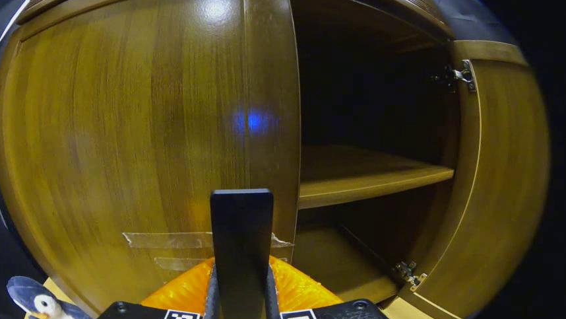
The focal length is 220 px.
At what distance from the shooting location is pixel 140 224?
115 mm

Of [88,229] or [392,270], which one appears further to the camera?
[392,270]

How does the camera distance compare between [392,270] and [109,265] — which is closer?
[109,265]

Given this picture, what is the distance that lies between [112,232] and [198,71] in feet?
0.468

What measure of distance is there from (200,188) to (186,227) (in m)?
0.035

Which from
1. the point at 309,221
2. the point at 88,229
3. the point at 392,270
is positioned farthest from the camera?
the point at 309,221

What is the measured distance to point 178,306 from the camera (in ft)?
0.216

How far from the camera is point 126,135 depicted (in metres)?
0.100

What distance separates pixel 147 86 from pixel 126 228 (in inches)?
4.38

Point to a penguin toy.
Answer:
(46, 314)

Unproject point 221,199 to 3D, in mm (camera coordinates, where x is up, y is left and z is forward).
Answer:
(-21, 29, 95)

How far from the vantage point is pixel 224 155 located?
122 mm

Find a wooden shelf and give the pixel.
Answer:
[367,173]

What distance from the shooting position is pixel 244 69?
0.369ft

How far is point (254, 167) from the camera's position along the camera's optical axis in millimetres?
129

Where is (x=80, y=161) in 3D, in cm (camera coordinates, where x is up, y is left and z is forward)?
(0.0, 13.2, 9.1)

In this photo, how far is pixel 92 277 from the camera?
10.7cm

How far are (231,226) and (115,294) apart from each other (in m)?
0.179

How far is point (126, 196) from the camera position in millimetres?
108
